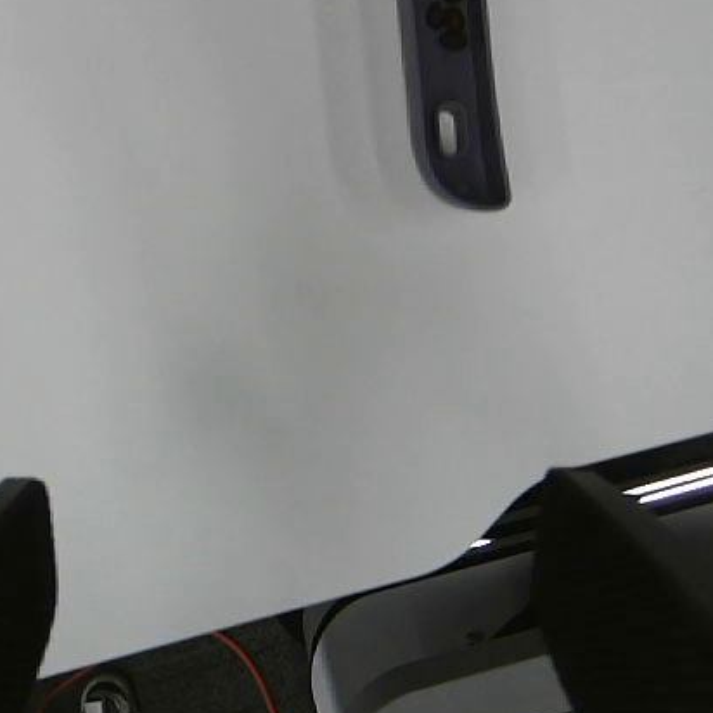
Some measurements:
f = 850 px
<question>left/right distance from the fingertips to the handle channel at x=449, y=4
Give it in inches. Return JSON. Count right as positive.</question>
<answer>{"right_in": 2.4}</answer>
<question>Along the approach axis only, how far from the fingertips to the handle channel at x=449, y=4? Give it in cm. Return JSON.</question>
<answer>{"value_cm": 23.0}</answer>
